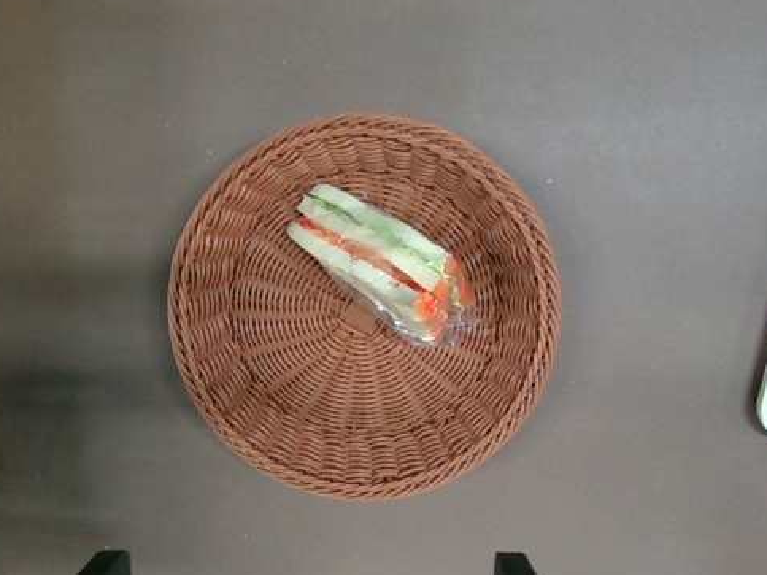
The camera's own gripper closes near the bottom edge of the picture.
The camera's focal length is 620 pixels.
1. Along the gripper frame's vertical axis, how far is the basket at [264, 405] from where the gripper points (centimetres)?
down by 4.3 cm
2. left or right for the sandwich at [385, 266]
right
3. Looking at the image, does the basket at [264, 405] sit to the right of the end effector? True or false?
false
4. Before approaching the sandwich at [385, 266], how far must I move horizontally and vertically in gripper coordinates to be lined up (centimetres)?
right by 2.7 cm / up by 7.5 cm
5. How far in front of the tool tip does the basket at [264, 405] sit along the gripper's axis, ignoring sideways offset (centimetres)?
around 35.8 cm
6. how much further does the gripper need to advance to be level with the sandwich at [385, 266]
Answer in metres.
around 0.246 m
